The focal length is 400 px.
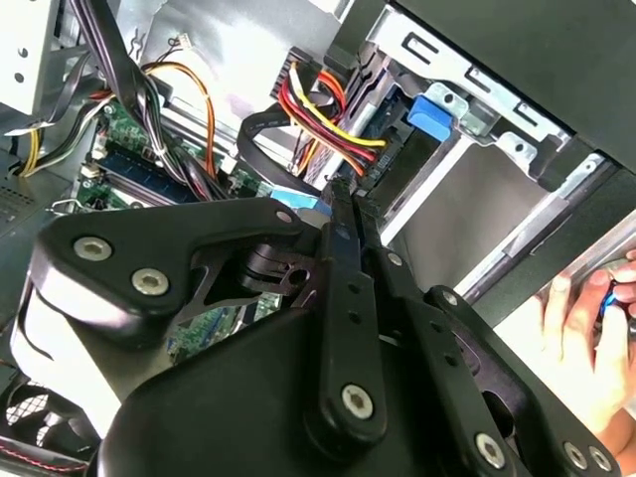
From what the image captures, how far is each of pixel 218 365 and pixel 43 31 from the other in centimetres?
14.2

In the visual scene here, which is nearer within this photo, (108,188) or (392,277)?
(392,277)

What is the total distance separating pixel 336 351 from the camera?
0.071m

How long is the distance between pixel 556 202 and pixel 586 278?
0.276 metres

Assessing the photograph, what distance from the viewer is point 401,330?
9.4 cm

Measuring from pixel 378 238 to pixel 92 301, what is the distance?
92 millimetres

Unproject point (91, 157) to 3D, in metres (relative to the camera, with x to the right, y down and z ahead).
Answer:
(-0.169, -0.060, 0.295)

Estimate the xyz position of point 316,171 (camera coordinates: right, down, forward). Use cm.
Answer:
(0.0, -3.5, 21.2)

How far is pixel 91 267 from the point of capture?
0.217 ft

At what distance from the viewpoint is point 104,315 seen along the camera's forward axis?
0.065 m

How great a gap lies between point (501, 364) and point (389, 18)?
107mm

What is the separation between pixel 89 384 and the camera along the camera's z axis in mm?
66

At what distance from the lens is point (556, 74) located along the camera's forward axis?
12.6 cm

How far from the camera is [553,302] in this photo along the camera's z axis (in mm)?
381

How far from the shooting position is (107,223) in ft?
0.253

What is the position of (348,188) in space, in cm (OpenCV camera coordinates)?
(1.3, -1.9, 15.6)

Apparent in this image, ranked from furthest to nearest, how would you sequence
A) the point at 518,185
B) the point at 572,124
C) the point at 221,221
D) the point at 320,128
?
the point at 518,185
the point at 320,128
the point at 572,124
the point at 221,221

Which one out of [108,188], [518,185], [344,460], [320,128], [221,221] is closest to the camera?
[344,460]

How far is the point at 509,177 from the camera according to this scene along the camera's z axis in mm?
215

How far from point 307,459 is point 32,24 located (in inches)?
6.47

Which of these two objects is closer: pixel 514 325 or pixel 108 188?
pixel 108 188

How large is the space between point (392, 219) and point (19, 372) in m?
0.344

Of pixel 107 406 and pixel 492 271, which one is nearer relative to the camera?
pixel 107 406
